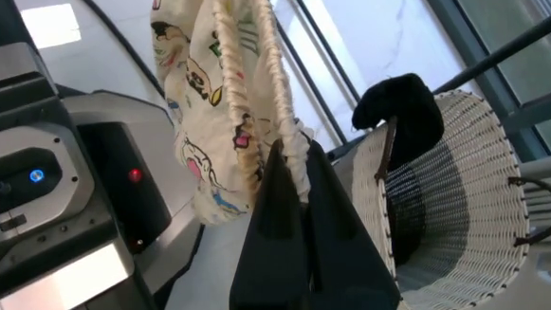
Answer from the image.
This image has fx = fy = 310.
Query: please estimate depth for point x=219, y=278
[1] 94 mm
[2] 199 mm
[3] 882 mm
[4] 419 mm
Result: [3] 882 mm
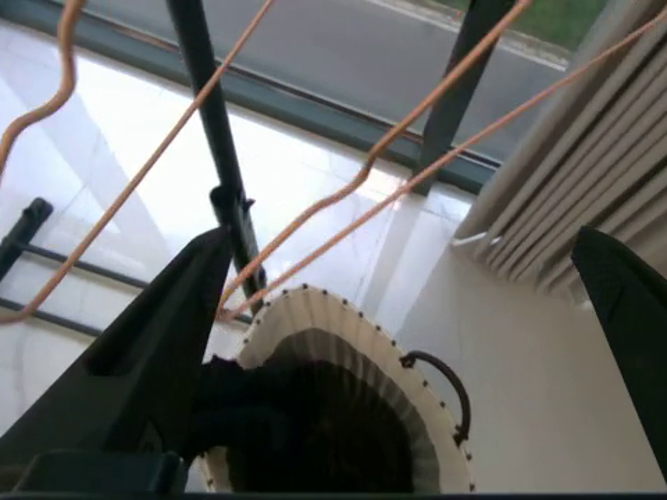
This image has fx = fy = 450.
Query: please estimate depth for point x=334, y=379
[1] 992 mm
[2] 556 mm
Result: [1] 992 mm
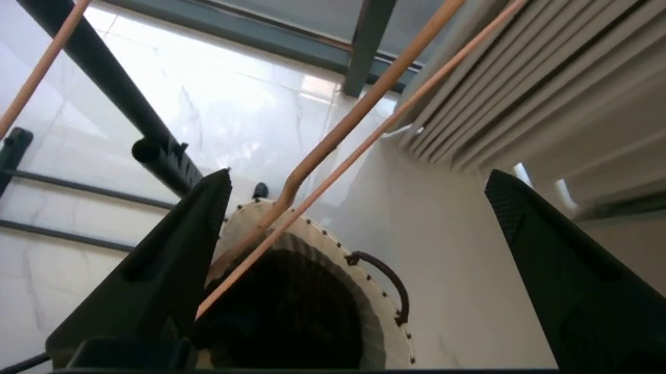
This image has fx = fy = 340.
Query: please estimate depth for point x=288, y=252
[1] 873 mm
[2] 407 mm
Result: [1] 873 mm
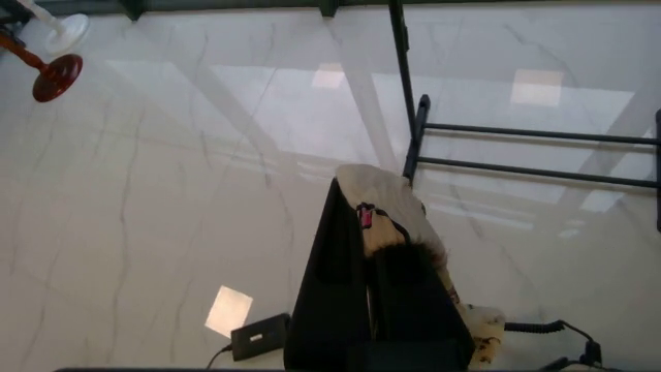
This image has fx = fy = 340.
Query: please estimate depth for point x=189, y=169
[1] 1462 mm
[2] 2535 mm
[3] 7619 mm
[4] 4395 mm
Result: [1] 1462 mm
